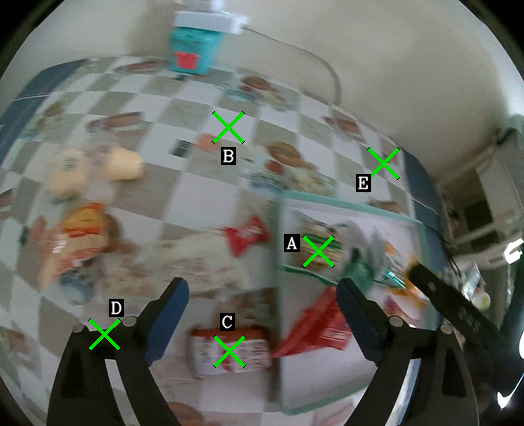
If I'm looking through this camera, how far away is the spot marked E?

Its depth is about 34.6 cm.

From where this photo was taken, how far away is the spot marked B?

About 24.6 cm from the camera.

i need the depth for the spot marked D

Looks like 5.6 cm.

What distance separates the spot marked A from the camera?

Somewhere near 19.1 cm.

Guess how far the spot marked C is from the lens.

Its depth is about 14.2 cm.

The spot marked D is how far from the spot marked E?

Roughly 46.3 cm.

